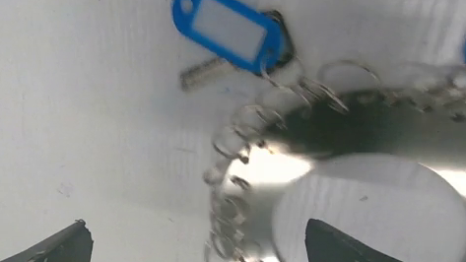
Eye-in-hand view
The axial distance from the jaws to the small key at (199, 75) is 6.3 cm.
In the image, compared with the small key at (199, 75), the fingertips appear lower.
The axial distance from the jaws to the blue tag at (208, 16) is 7.1 cm.
